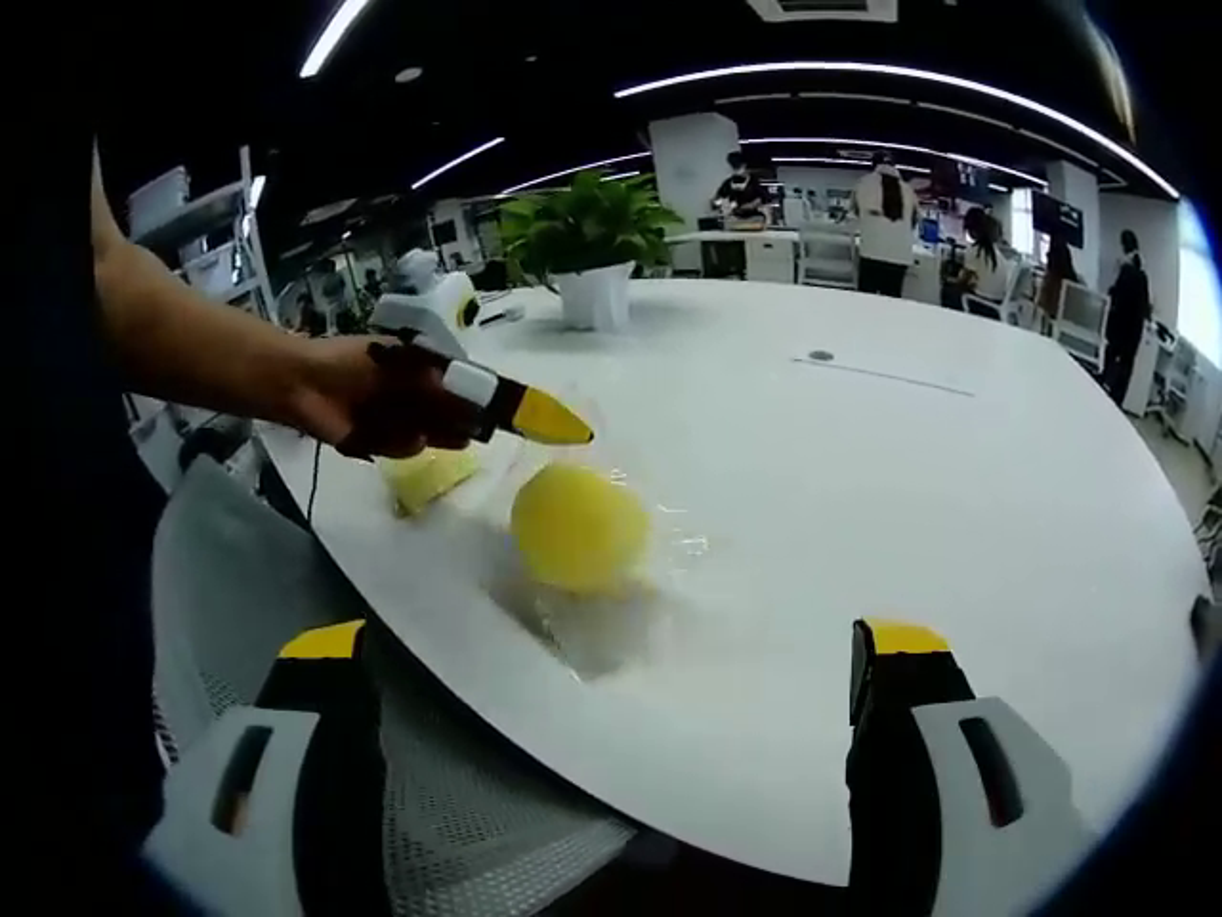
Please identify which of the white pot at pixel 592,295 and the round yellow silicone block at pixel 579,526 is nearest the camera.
Of the two, the white pot at pixel 592,295 and the round yellow silicone block at pixel 579,526, the one nearest the camera is the round yellow silicone block.
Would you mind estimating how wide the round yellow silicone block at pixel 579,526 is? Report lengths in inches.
The round yellow silicone block at pixel 579,526 has a width of 3.4 inches.
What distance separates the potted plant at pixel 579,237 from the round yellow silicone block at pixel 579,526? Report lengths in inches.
The distance from the potted plant at pixel 579,237 to the round yellow silicone block at pixel 579,526 is 24.6 inches.
